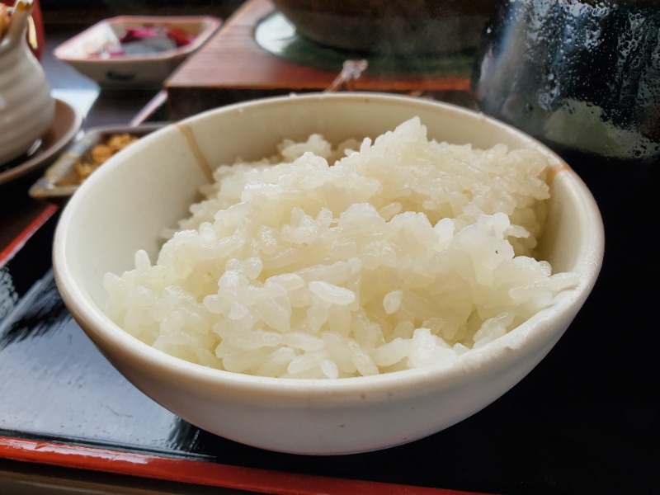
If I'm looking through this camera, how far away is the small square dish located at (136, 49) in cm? 43.4 centimeters
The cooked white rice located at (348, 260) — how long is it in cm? 9.8 centimeters
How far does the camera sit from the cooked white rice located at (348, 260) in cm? 17.6 centimeters
